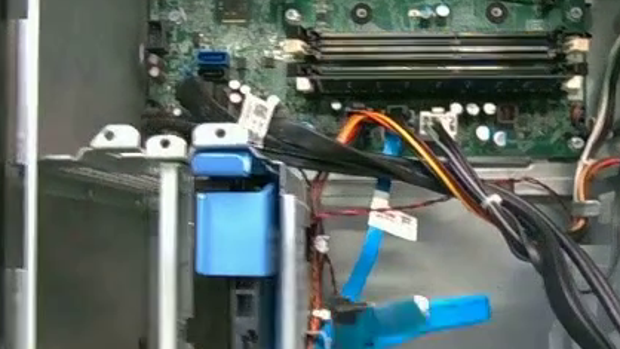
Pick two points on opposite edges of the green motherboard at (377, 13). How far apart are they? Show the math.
Physical size ≈ 24.1 cm
Edges: (152, 13), (585, 13)
Size in the image = 585 - 152 = 433 px
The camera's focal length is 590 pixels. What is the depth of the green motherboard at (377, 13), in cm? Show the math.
Depth = focal length * physical size / size in the image = 590 * 24.1 / 433 = 32.8 cm
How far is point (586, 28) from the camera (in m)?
0.33
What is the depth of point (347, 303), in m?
0.25
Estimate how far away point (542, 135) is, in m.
0.32
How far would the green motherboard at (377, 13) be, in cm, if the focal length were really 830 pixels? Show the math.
Depth = focal length * physical size / size in the image = 830 * 24.1 / 433 = 46.2 cm
